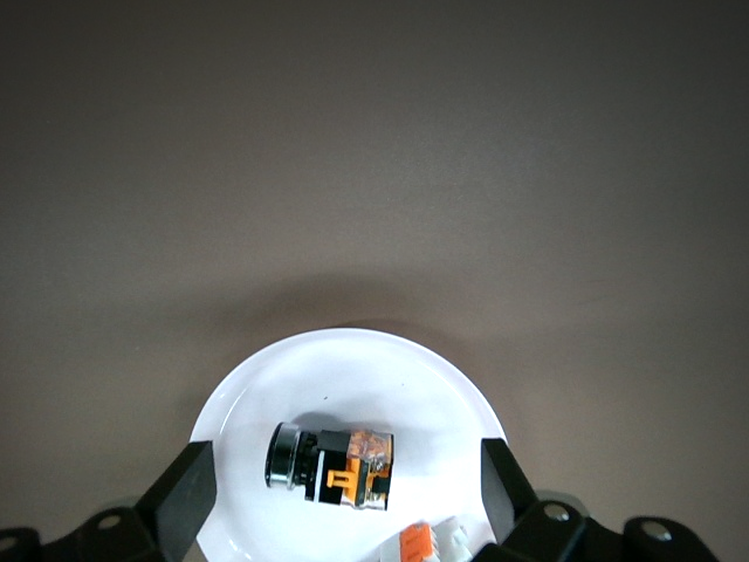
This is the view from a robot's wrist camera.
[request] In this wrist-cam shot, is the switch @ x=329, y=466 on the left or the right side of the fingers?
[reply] left
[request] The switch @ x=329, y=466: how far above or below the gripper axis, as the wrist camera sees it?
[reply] down: 4.3 cm
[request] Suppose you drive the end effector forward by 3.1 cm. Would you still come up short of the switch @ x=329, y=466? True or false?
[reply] true
